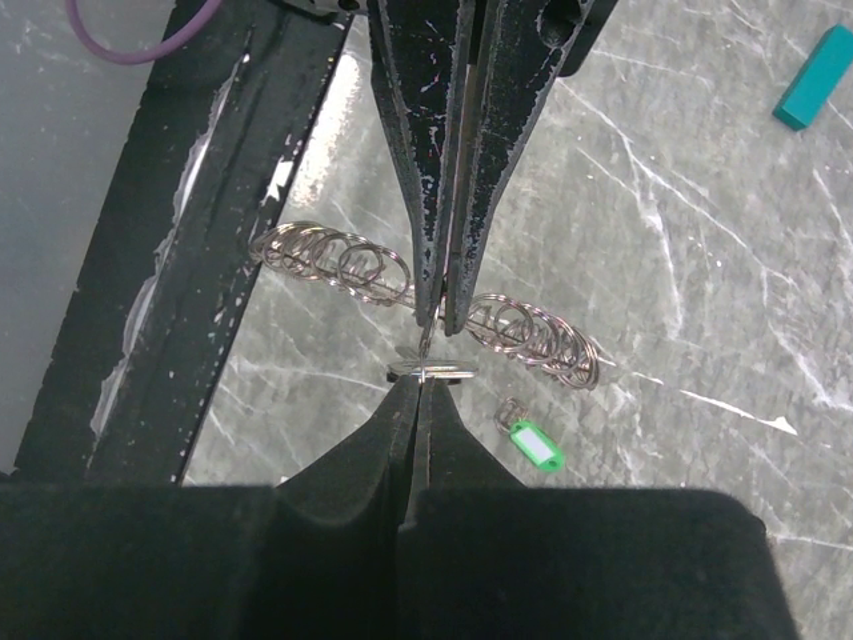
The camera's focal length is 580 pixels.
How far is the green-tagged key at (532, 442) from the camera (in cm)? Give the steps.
True size: about 5.0 cm
Opposite edges: (513, 423), (559, 468)
Apparent size = sqrt((559 - 513)^2 + (468 - 423)^2) = 64 px
Depth = focal length * true size / apparent size = 580 * 5.0 / 64 = 45.3 cm
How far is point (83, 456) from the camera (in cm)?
42.6
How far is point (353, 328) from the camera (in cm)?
43.4
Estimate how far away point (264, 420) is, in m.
0.43
